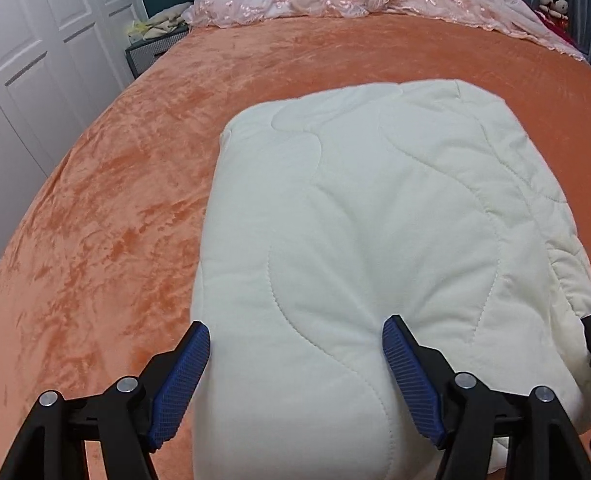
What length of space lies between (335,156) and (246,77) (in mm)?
468

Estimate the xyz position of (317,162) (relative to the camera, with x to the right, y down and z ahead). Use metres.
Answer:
(0.013, -0.045, 0.169)

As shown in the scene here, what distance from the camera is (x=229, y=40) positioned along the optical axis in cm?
74.8

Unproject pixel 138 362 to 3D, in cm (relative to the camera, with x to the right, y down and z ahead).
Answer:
(-13.2, 10.3, 21.3)

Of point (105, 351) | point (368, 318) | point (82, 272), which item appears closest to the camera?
point (368, 318)

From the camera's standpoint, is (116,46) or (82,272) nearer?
(82,272)

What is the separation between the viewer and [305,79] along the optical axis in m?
0.482

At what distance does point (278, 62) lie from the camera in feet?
1.831

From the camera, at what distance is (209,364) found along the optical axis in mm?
116

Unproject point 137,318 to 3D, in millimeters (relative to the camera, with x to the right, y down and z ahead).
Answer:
(-144, 71, 240)

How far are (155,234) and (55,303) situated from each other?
0.151 meters

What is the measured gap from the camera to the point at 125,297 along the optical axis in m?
0.255

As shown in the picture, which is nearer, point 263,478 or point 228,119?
point 263,478

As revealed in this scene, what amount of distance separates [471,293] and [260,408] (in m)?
0.099

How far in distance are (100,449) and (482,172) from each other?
34.1 centimetres

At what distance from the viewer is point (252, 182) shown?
175 mm

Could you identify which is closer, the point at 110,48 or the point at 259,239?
the point at 259,239

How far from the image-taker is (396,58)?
1.711 feet

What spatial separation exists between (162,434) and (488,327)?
0.125 metres

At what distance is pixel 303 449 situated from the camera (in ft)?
0.298

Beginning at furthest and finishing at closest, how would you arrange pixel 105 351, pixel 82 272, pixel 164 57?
pixel 164 57
pixel 82 272
pixel 105 351

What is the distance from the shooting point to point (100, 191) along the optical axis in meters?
0.363

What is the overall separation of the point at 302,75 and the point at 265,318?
502 mm
